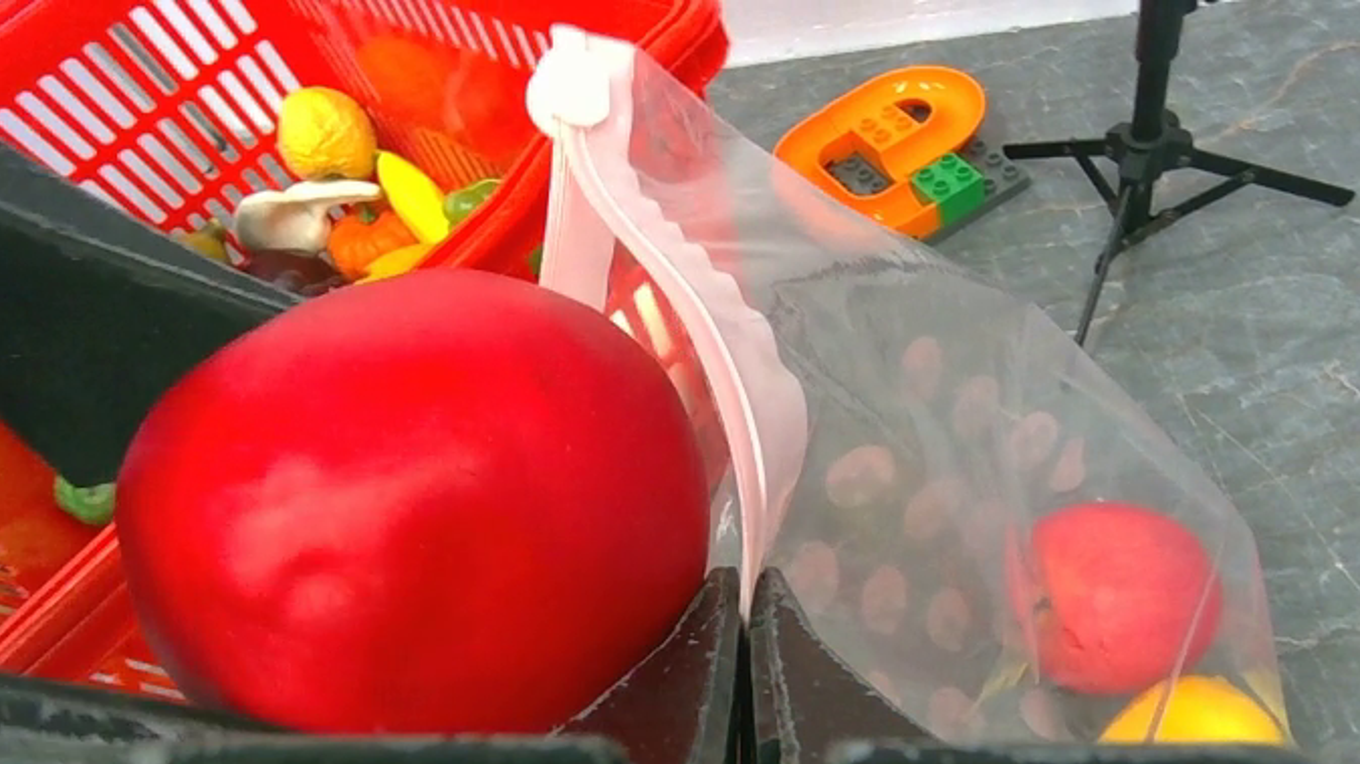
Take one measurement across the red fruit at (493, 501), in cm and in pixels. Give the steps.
True span ≈ 7.5 cm
Edges: (122, 501), (705, 501)
Span in pixels = 705 - 122 = 583 px
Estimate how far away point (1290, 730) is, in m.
0.34
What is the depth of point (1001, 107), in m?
0.57
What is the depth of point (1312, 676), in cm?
34.8
